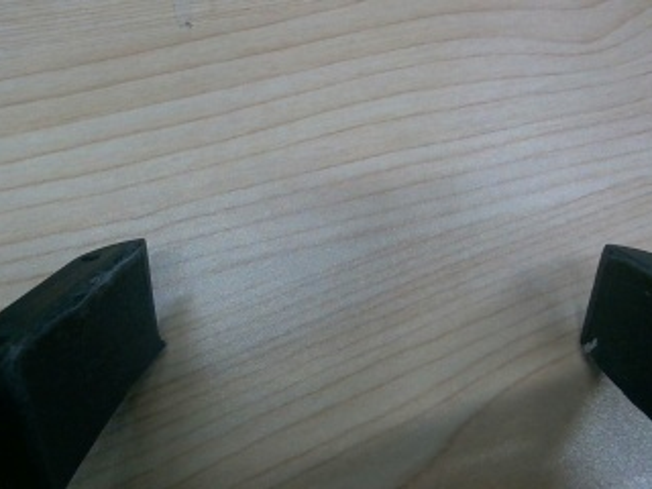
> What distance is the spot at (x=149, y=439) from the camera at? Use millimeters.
The depth is 112 mm.
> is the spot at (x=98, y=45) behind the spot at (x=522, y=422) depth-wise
Yes
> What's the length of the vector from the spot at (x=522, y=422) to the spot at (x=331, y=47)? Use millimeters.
Best guess: 136 mm.
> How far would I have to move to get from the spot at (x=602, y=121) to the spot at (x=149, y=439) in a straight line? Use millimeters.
Roughly 173 mm.
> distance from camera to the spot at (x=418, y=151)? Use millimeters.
I'd estimate 145 mm.
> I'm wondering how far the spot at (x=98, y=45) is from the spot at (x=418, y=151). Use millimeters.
Straight line: 119 mm.
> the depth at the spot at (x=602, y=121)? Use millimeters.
153 mm from the camera.
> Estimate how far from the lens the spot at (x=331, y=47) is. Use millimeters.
Its depth is about 160 mm.
